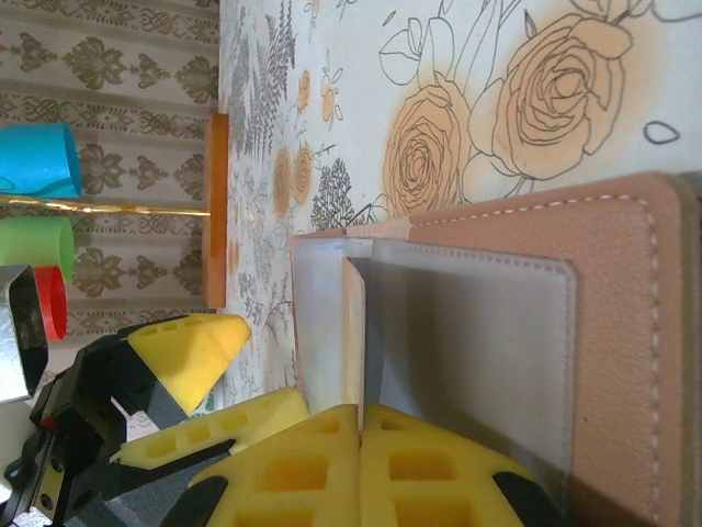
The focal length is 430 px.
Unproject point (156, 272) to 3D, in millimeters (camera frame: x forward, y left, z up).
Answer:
(622, 289, -14)

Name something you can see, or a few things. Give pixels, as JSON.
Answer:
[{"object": "card", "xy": [352, 329]}]

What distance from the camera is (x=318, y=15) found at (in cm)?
18.4

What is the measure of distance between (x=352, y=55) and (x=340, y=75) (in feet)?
0.037

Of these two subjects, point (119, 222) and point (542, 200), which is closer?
point (542, 200)

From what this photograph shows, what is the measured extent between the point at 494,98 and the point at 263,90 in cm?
24.2

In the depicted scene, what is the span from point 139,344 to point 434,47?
20.9cm

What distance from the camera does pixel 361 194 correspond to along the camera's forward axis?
14.2 centimetres

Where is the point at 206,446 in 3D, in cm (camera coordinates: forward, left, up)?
(13.6, 4.7, -5.8)

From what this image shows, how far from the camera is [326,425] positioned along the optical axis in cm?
8.1

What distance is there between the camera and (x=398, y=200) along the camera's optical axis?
0.390ft

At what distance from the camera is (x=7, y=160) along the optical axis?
1.454 ft

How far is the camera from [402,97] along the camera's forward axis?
4.61 inches

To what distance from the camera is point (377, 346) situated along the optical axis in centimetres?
13.0

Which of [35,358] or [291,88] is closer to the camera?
[35,358]

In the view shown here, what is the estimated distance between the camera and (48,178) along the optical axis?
1.519 ft

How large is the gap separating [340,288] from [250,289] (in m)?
0.196
